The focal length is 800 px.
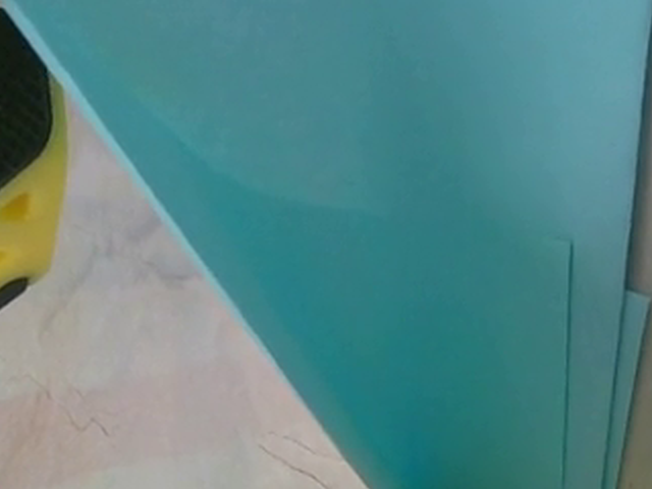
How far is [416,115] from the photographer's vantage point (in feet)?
0.29

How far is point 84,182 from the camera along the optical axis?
0.21 meters

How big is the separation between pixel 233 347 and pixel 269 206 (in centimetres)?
6.0

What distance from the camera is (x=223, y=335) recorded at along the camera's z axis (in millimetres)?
150

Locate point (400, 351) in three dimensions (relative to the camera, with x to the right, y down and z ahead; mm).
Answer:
(9, 12, 92)

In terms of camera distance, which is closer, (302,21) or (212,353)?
(302,21)

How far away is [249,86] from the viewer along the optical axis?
0.09 metres

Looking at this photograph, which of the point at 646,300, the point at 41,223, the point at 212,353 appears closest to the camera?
the point at 646,300

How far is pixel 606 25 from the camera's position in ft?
0.24

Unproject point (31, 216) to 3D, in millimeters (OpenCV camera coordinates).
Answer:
(-35, -3, 99)

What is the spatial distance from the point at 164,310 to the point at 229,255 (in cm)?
8.2

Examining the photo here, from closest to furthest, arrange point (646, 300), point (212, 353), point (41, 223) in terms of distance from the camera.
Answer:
1. point (646, 300)
2. point (41, 223)
3. point (212, 353)

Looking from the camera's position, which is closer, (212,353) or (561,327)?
(561,327)

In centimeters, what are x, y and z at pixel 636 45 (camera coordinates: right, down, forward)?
(2.9, -1.8, 7.2)

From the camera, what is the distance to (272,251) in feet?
0.31

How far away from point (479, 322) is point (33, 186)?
5.2cm

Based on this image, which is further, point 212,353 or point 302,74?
point 212,353

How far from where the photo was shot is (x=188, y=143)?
91 millimetres

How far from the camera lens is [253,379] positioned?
0.14m

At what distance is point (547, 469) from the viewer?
0.275ft

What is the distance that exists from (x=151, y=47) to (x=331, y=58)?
0.064 feet

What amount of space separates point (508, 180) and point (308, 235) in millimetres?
24
